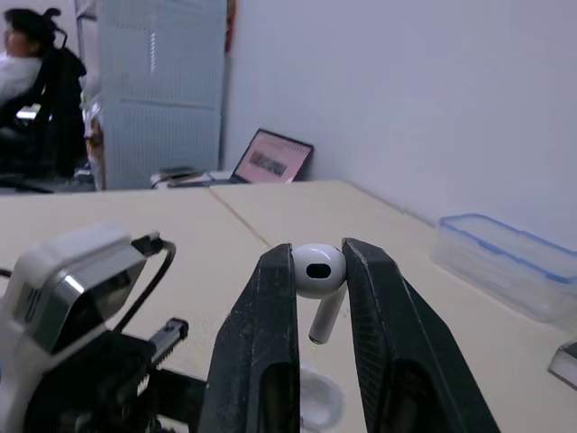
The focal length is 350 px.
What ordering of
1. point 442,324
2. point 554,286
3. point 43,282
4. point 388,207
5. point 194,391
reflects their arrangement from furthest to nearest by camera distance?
point 388,207 → point 554,286 → point 194,391 → point 43,282 → point 442,324

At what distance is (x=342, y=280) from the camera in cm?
9.5

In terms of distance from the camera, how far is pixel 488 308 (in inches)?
19.57

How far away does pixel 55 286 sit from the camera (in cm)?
12.9

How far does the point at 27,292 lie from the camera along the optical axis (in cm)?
13.1

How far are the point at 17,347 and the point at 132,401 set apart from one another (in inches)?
2.15

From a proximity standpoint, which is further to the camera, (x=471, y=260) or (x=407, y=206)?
(x=407, y=206)

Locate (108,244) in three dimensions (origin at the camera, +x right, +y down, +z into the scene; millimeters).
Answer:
(-77, 11, 149)

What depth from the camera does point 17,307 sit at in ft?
0.442

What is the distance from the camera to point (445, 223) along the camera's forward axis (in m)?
0.644

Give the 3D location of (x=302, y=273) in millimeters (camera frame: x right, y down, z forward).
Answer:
(3, 15, 94)

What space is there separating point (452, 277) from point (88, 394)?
0.544 meters

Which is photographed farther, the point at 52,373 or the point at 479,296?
the point at 479,296

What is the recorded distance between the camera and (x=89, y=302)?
138 millimetres

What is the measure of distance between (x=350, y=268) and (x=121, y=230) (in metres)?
0.114

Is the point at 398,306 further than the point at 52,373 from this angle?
No

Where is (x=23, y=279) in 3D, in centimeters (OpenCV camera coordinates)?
(-10.1, 2.3, 13.1)

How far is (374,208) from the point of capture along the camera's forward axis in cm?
81.3

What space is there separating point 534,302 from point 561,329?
0.044m

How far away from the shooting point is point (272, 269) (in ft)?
0.259

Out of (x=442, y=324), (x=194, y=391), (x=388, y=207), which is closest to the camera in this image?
(x=442, y=324)

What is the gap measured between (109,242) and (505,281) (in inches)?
22.28

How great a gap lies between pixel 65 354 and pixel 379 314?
0.480 ft
